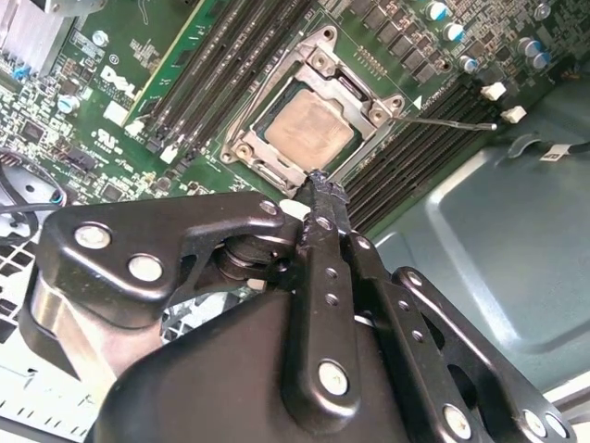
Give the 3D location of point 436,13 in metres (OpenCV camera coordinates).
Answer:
(0.072, -0.105, 0.184)

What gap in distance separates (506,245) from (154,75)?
19.4cm

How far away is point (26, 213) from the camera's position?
0.798 ft

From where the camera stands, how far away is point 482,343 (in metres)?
0.100

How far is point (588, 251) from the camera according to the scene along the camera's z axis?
153 millimetres

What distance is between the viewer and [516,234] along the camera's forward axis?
184mm

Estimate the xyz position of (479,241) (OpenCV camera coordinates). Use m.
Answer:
(0.101, 0.011, 0.200)

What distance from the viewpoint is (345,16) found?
0.191 metres

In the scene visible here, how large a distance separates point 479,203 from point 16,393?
1.045 feet

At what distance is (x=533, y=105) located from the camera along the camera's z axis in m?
0.218

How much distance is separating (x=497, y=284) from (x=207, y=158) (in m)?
0.180

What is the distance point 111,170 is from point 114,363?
0.687 ft

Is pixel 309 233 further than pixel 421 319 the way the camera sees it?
Yes

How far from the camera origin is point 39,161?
23.7cm

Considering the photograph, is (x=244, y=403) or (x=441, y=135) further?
(x=441, y=135)

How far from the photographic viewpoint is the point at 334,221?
131 millimetres

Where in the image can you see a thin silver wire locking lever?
[448, 120]

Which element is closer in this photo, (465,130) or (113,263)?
(113,263)
